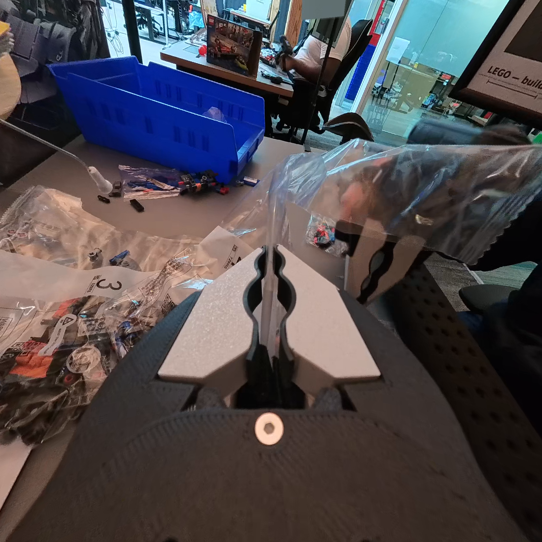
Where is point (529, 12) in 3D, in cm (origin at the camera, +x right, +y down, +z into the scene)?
(50.2, -50.2, 44.2)

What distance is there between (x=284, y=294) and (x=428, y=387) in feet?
0.192

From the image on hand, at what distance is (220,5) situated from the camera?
4570 millimetres

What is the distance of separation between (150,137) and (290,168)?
33.2 cm

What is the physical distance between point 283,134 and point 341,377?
2572 mm

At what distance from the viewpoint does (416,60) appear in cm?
318.5

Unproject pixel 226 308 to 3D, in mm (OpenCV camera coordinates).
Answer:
(-17, 14, 86)

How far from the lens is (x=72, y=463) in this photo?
47 millimetres

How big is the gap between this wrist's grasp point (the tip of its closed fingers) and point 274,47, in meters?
2.861

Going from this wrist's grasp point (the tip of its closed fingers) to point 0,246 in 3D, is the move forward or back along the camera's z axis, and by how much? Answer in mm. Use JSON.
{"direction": "forward", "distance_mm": 51}

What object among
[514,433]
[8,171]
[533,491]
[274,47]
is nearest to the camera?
[533,491]

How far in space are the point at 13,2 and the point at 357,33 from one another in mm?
2144

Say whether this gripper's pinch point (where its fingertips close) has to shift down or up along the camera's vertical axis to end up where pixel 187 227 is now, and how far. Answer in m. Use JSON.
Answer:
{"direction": "up", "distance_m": 0.047}

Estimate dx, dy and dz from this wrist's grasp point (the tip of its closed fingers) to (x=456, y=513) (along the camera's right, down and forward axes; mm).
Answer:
(31, 57, -113)

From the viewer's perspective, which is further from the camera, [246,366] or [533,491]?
[533,491]

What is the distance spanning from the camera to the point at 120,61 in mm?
432

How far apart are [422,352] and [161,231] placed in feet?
1.148

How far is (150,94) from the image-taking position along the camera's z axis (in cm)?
49.9

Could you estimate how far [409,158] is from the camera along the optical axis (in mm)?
139

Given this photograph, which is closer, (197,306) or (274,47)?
(197,306)

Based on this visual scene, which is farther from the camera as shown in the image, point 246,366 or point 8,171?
point 8,171

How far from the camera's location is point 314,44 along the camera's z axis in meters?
1.524

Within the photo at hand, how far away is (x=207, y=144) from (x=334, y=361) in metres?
0.389

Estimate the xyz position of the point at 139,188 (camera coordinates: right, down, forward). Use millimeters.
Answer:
(-203, -126, 350)

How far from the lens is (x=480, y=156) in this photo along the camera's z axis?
0.126 meters

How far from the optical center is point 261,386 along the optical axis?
0.196 meters

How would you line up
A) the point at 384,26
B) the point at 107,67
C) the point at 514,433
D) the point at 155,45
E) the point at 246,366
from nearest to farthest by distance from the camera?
1. the point at 246,366
2. the point at 514,433
3. the point at 107,67
4. the point at 384,26
5. the point at 155,45
